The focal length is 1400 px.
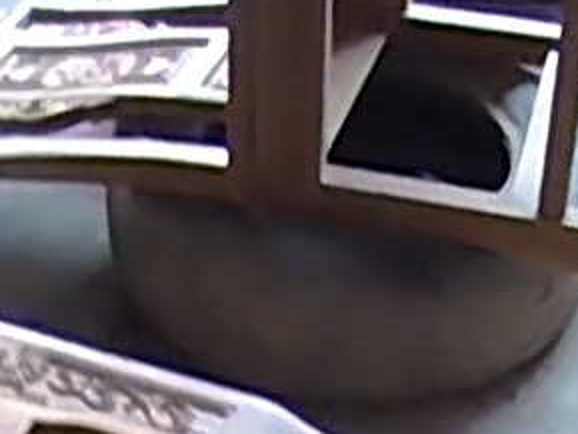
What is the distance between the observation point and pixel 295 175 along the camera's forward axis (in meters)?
1.329

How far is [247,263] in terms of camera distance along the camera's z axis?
4.459 ft

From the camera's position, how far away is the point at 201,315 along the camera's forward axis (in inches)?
56.50

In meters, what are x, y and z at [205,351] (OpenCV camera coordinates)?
(-0.087, 0.139, 1.463)

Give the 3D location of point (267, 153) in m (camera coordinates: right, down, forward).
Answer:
(-0.021, -0.061, 1.325)

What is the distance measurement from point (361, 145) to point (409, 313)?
0.473 meters

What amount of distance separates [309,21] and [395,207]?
0.631 feet

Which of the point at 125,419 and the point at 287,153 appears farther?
the point at 287,153

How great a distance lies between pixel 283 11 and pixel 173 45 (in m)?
0.308

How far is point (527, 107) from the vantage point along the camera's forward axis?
1.499 metres

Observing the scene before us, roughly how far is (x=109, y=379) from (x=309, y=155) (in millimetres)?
745

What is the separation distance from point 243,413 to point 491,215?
0.735 metres

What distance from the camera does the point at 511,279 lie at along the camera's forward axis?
1.360 metres

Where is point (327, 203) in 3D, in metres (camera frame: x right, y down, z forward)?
(0.036, -0.013, 1.326)

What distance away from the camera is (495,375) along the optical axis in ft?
4.425

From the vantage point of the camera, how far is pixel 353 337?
133.8 cm

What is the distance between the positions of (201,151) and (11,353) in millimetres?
752

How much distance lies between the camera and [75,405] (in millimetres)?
590

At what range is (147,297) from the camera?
1.468 m
